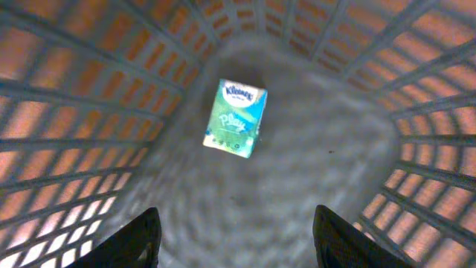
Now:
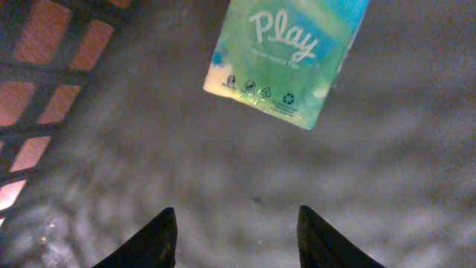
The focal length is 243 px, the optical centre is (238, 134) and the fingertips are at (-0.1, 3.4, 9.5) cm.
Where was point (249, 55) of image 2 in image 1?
[220, 130]
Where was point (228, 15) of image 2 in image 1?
[211, 116]
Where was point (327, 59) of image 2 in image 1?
[250, 130]
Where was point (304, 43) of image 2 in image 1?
[240, 125]
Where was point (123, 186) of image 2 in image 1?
[164, 200]
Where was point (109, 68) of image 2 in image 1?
[161, 140]
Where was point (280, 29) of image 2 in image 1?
[230, 120]
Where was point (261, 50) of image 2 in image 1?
[224, 128]
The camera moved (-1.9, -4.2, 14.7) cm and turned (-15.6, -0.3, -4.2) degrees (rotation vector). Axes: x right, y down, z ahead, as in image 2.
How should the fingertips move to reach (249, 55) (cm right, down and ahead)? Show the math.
Same point in image 1: (220, 130)
Lens distortion: small
Without the rotation = (220, 130) rotated by (15.6, 0.3, 4.2) degrees = (223, 61)
Shift in x = 223 - 249 = -26 px
Pixels from centre = 223 - 238 = -15 px
Depth = (focal length * move right - pixels from centre * move ahead) / shift = (243 * (-1.9) - (-15) * 14.7) / (-26) = (-461.7 - (-220.5)) / (-26) = -241.2 / (-26) = 9.3 cm
Right of the camera = (x - centre x) * depth / focal length = (249 - 238) * 9.3 / 243 = 0.4 cm
Down from the camera = (y - centre y) * depth / focal length = (55 - 134) * 9.3 / 243 = -3.0 cm
Offset = (right, down, depth) - fingertips = (0.4, -3.0, 9.3) - (-0.1, 3.4, 9.5) = (0.5, -6.4, -0.2) cm
Would the fingertips close on that exact spot? no
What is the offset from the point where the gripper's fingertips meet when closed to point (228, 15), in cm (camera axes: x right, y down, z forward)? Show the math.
Same point in image 1: (211, 116)
Lens distortion: small
Without the rotation = (211, 116) rotated by (15.6, 0.3, 4.2) degrees = (215, 44)
Shift in y = 44 - 15 = 29 px
Pixels from centre = 44 - 134 = -90 px
Depth = (focal length * move down - pixels from centre * move ahead) / shift = (243 * (-4.2) - (-90) * 14.7) / 29 = (-1020.6 - (-1323)) / 29 = 302.4 / 29 = 10.4 cm
Right of the camera = (x - centre x) * depth / focal length = (228 - 238) * 10.4 / 243 = -0.4 cm
Down from the camera = (y - centre y) * depth / focal length = (15 - 134) * 10.4 / 243 = -5.1 cm
Offset = (right, down, depth) - fingertips = (-0.4, -5.1, 10.4) - (-0.1, 3.4, 9.5) = (-0.3, -8.5, 0.9) cm
Would the fingertips close on that exact spot? no
